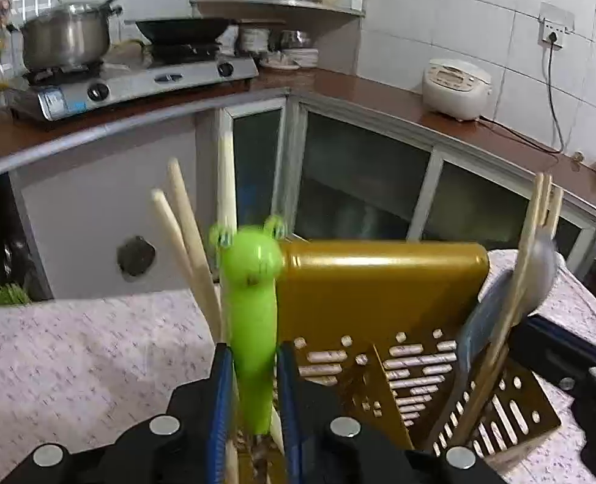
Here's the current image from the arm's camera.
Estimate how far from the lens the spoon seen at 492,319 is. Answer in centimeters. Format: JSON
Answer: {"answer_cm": 17.0}
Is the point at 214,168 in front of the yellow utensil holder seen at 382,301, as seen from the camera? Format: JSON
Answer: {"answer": false}
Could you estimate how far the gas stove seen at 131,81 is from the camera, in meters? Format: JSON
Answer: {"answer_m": 0.800}
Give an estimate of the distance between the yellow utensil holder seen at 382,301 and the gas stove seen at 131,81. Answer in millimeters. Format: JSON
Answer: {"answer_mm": 880}
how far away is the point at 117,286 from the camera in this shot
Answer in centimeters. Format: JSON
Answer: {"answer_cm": 103.1}
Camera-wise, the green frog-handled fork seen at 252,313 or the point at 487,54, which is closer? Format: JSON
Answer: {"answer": "green frog-handled fork seen at 252,313"}
